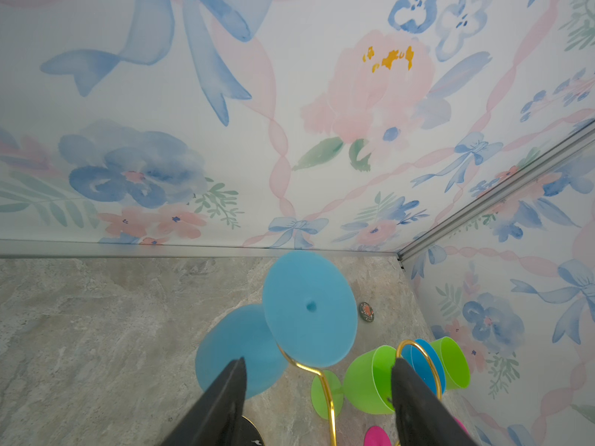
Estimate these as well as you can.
**Question:** If the green cup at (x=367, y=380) were moved across to the opposite side of the gripper, which way would it go in the image, left or right?
**Answer:** Left.

**Question:** Which way, right or left, should a helper shove the green cup, as seen by the camera, so the gap between it and the gripper shrinks?
**Answer:** Left.

